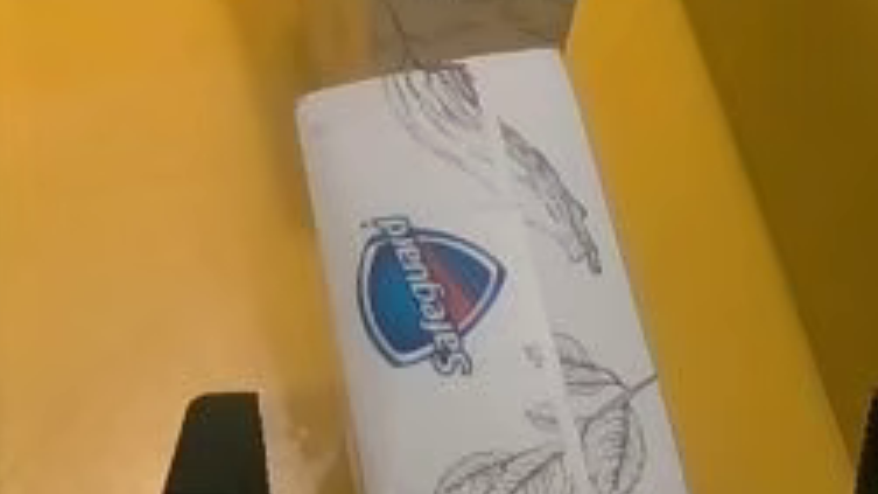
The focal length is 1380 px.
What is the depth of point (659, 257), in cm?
29.8
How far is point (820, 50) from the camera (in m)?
0.279
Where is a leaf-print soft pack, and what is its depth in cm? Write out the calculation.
Location: (522, 478)
Opposite edges: (351, 419), (650, 360)
Span in pixels = √((650 − 351)² + (419 − 360)²) = 305 px
Real span ≈ 3.5 cm
Depth = focal length × real span / span in pixels = 1380 × 3.5 / 305 = 15.8 cm
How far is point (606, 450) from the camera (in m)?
0.149
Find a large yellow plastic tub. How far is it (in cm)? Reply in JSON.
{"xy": [71, 247], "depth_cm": 27.4}
